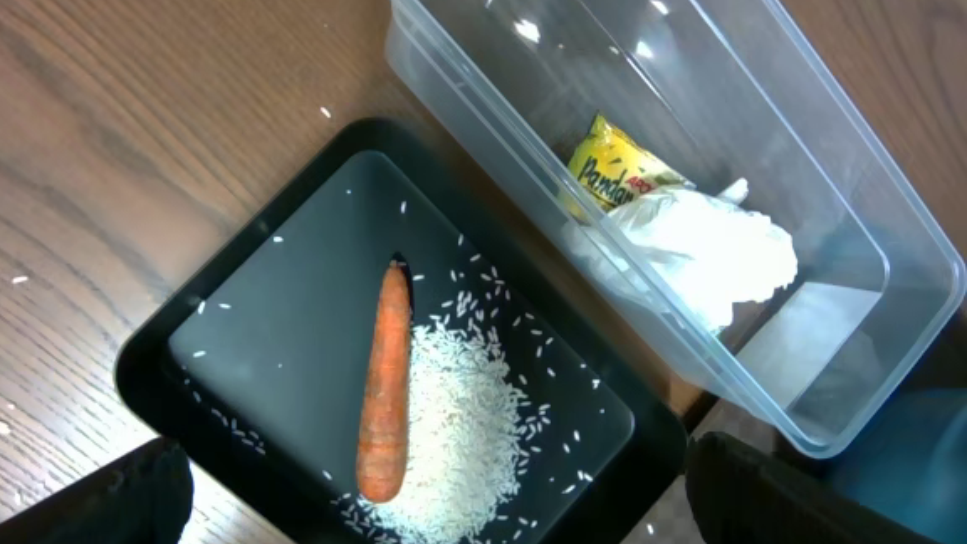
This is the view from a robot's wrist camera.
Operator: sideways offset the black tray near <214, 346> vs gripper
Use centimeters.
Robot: From here, 12 centimeters to the left.
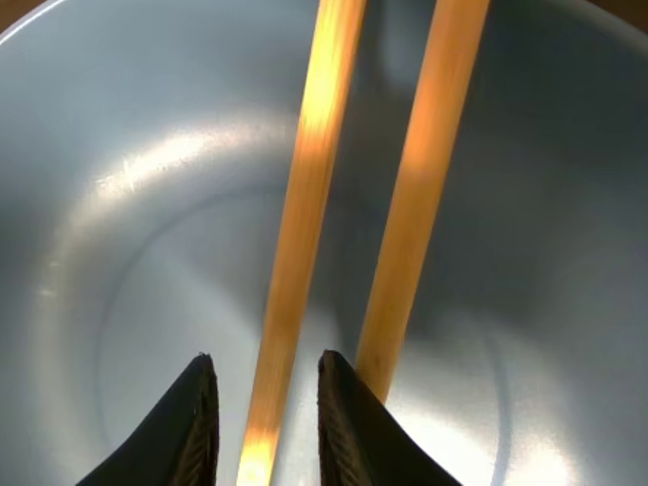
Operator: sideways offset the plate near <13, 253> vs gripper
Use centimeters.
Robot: From here, 7 centimeters to the left.
